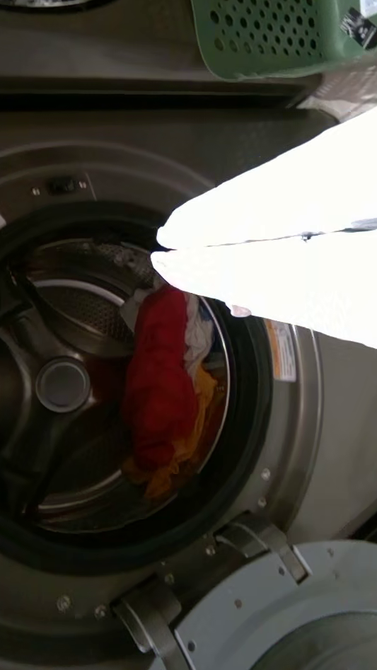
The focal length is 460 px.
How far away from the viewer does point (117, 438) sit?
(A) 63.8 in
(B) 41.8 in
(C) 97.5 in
(B) 41.8 in

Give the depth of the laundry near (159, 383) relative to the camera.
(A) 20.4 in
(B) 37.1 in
(B) 37.1 in

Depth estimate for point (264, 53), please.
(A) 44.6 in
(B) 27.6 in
(B) 27.6 in

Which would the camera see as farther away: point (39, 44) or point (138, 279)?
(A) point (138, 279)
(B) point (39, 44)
(A) point (138, 279)

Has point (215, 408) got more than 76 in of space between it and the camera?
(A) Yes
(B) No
(B) No

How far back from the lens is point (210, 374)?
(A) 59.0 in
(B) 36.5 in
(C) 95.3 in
(B) 36.5 in

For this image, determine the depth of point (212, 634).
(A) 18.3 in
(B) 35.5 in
(A) 18.3 in

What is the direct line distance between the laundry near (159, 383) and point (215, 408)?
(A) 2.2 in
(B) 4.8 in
(B) 4.8 in

